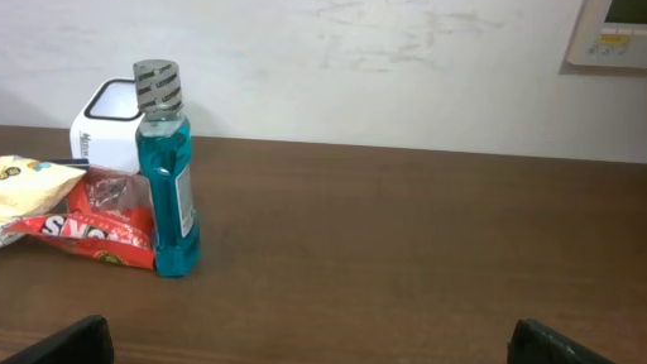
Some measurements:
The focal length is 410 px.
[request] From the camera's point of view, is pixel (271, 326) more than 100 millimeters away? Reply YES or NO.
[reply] YES
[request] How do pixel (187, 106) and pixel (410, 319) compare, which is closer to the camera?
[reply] Pixel (410, 319)
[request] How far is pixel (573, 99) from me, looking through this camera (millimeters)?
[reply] Approximately 609 millimeters
